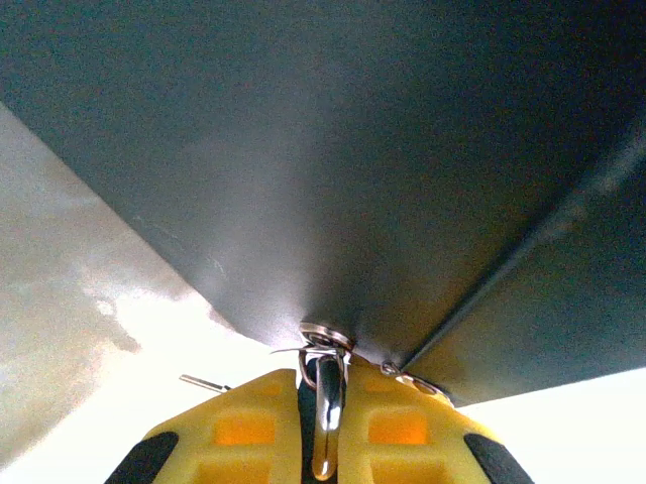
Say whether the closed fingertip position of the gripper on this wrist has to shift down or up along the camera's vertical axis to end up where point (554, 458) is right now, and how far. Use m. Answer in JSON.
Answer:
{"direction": "down", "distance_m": 0.277}

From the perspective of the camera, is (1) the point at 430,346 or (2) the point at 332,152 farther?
(1) the point at 430,346

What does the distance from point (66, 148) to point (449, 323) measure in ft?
0.207

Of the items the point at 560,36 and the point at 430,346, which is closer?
the point at 560,36

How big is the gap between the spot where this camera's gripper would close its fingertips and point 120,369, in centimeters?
4.8

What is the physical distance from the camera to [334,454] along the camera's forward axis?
0.062 meters

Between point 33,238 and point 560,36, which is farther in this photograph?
point 33,238

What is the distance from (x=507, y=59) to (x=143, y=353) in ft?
0.335

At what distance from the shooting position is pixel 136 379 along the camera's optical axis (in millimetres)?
102

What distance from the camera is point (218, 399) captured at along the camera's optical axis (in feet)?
0.245

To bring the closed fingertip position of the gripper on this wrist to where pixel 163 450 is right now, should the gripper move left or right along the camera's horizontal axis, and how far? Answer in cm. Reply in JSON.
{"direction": "left", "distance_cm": 2.4}

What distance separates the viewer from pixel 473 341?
6.3 cm

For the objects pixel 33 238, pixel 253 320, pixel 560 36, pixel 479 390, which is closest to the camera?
pixel 560 36

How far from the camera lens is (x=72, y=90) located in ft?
0.148

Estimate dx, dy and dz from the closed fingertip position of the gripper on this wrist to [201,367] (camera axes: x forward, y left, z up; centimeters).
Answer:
(4.5, 4.1, -0.9)

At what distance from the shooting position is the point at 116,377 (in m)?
0.094

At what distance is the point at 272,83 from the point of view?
3.6 cm

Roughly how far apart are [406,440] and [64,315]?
0.066m

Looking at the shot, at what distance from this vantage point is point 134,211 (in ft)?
0.231

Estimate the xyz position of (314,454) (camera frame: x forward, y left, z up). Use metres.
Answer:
(0.068, 0.000, -0.036)

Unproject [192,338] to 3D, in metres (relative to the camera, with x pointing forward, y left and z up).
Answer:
(0.123, 0.039, -0.029)

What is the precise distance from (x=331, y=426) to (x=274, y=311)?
0.101 ft

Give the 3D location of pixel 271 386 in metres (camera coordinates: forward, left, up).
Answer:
(0.080, 0.009, -0.028)

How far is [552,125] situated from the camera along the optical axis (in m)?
0.031

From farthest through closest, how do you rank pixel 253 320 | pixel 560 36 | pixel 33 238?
1. pixel 253 320
2. pixel 33 238
3. pixel 560 36

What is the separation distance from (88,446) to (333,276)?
0.076 meters

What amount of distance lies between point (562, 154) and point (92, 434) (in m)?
0.107
